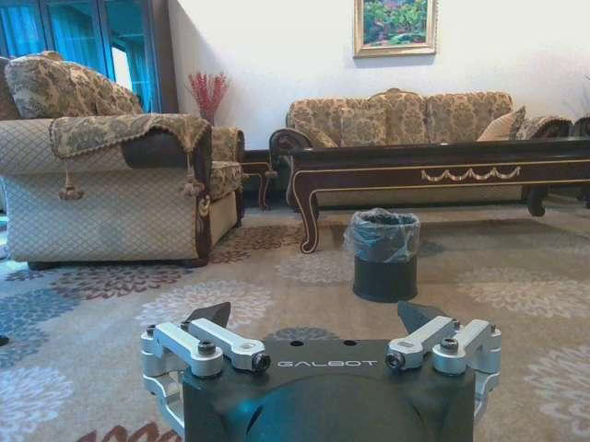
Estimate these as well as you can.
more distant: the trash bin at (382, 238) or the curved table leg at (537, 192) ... the curved table leg
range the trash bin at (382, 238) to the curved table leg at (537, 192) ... 6 ft
